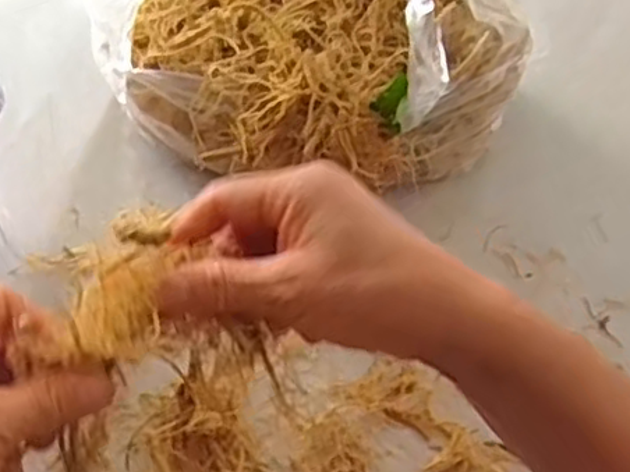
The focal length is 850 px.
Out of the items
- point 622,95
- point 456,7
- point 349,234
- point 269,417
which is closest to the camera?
point 349,234

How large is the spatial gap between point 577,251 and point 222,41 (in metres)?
0.25

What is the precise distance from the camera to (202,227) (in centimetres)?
35.9

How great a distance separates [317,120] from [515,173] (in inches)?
6.57

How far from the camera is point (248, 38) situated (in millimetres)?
497

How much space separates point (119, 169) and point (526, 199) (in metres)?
0.28

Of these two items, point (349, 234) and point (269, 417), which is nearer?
point (349, 234)

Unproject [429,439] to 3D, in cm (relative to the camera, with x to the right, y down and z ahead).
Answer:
(5.9, 10.5, 44.7)

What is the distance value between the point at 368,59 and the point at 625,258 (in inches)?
7.89

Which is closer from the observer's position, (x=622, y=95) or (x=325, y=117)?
(x=325, y=117)

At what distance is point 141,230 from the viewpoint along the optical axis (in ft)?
1.12

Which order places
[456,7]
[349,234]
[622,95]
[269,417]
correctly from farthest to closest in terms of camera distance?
[622,95] → [456,7] → [269,417] → [349,234]

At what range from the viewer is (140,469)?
1.357 feet

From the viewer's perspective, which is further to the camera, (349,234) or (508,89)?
(508,89)

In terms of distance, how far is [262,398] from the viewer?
0.46 meters

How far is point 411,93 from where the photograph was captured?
477 mm

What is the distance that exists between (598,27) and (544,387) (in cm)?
43.7

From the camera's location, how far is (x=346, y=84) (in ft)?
1.63

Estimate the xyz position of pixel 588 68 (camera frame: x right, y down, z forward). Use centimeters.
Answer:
(20.3, -12.5, 63.7)

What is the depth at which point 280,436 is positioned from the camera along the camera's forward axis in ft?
1.45

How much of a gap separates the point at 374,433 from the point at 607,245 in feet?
0.66

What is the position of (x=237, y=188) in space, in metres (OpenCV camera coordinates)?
(-0.033, -0.020, 0.356)

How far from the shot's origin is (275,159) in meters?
0.50
